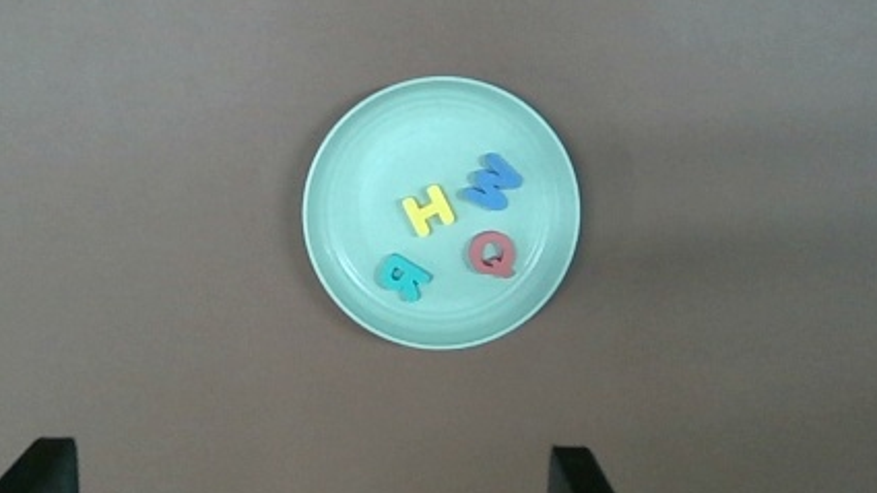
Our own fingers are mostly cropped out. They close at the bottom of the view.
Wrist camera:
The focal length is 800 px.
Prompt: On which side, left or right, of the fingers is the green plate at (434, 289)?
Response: right

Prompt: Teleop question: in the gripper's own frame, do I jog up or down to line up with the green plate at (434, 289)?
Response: down

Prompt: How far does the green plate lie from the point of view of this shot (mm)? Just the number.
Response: 604

